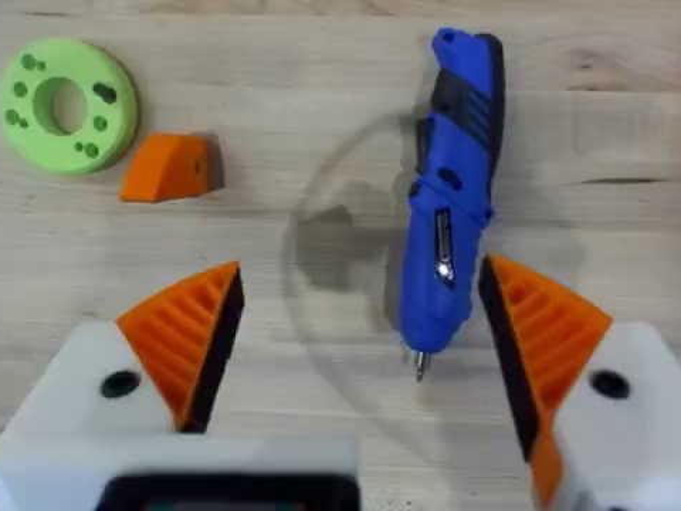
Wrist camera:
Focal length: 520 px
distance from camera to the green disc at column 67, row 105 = 365 mm.
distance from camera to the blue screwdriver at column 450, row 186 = 317 mm.
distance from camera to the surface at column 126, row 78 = 353 mm.
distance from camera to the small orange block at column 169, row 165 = 297 mm.
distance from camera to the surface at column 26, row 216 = 381 mm.
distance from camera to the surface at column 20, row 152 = 373 mm.
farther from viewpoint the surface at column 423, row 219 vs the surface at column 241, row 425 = The surface at column 241, row 425.
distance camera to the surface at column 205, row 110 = 359 mm.
